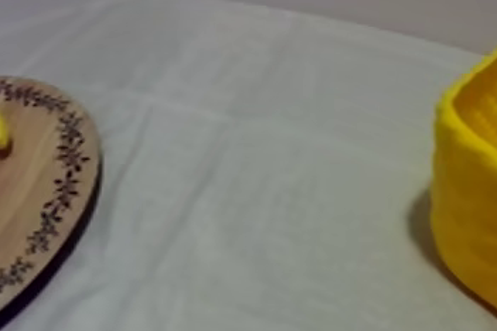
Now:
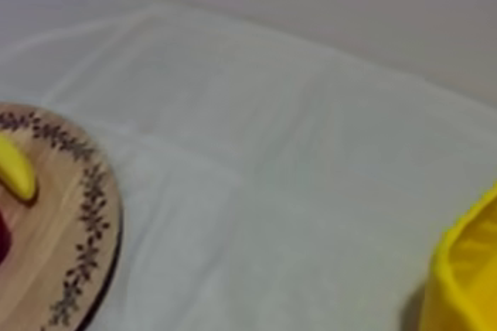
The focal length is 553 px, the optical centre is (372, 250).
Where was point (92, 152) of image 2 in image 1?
[67, 103]
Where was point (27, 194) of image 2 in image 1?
[1, 142]
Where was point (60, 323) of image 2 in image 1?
[38, 250]
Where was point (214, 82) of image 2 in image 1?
[184, 45]
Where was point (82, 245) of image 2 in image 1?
[61, 179]
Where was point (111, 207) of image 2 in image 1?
[89, 143]
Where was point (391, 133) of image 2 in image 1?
[366, 72]
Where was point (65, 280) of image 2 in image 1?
[43, 212]
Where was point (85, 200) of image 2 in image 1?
[62, 142]
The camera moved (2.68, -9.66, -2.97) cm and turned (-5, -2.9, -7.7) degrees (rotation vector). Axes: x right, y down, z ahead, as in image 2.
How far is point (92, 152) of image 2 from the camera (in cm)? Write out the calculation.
In image 1: (67, 103)
Lens distortion: too large to triangulate
Estimated depth ≈ 39.7 cm
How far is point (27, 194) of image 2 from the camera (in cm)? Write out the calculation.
In image 1: (1, 142)
Lens distortion: too large to triangulate
Estimated depth ≈ 35.8 cm
